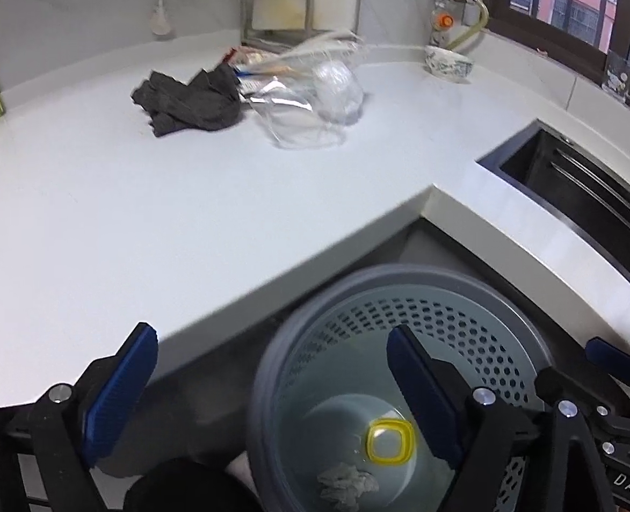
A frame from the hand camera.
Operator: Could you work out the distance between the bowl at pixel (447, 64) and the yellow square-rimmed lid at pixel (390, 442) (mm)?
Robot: 689
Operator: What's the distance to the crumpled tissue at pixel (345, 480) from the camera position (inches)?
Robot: 13.9
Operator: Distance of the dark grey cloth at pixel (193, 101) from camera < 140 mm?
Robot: no
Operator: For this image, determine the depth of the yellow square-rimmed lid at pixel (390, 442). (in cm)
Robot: 40.2
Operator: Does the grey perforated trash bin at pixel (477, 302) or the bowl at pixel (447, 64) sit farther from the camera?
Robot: bowl
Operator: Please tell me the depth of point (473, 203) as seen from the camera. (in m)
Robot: 0.264
